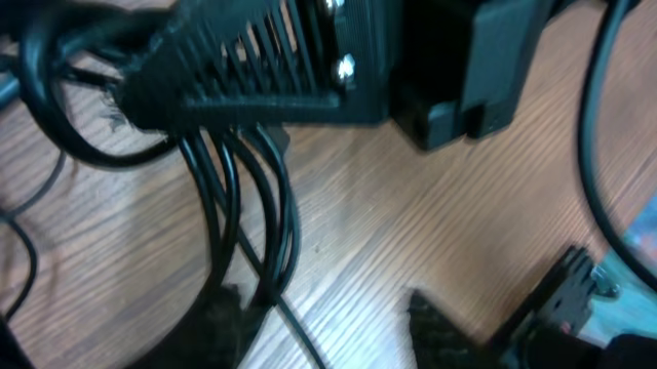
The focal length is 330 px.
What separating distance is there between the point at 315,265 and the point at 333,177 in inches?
3.40

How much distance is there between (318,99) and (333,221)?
231mm

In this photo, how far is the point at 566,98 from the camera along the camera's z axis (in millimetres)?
447

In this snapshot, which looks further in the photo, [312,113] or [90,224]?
[90,224]

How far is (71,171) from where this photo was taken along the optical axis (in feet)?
0.820

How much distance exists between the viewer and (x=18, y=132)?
9.41 inches

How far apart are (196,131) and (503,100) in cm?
9.1

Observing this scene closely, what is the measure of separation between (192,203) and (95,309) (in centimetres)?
10.7

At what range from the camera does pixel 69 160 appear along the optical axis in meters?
0.250

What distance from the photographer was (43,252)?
9.60 inches

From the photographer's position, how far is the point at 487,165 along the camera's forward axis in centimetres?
39.6

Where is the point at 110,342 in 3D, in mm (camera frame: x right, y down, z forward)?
(-172, 124, 258)

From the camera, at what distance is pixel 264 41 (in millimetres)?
88

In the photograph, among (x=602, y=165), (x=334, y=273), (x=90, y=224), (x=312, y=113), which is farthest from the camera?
(x=602, y=165)

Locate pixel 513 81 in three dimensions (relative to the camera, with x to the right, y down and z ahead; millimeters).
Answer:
(47, -26, 85)

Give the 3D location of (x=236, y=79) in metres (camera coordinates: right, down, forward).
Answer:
(-0.026, -0.030, 0.094)

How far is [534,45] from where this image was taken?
0.258ft

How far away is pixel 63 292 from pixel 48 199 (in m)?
0.071

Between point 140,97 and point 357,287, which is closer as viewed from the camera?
point 140,97

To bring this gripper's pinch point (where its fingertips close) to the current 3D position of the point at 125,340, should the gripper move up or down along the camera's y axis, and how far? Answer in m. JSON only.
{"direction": "down", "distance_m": 0.090}

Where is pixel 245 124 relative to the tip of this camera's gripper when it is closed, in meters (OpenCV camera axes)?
(-0.025, -0.052, 0.007)

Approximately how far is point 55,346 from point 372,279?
26.6 centimetres

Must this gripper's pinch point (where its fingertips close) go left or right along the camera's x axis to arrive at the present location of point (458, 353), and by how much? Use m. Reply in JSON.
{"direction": "right", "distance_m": 0.024}

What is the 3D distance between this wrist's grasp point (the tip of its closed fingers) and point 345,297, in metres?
0.248

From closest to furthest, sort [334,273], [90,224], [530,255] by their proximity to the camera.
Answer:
1. [90,224]
2. [334,273]
3. [530,255]

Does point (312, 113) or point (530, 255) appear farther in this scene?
point (530, 255)

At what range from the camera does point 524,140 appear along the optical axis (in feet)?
1.372
